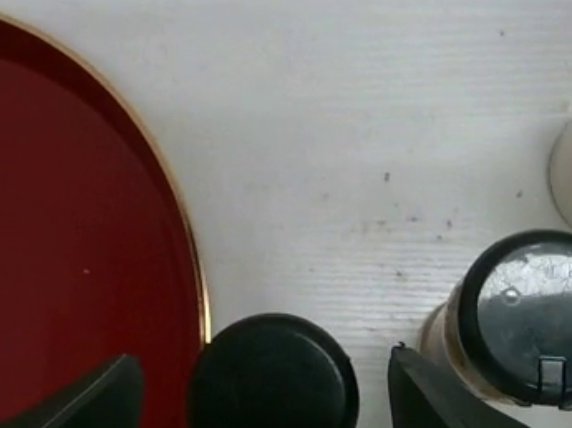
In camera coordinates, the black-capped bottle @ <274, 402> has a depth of 5.8 inches.
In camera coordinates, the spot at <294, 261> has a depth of 10.4 inches.
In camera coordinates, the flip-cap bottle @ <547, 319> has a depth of 5.8 inches.
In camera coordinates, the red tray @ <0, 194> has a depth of 11.0 inches.
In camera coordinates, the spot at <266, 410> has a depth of 5.7 inches.
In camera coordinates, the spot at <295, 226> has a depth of 10.5 inches.
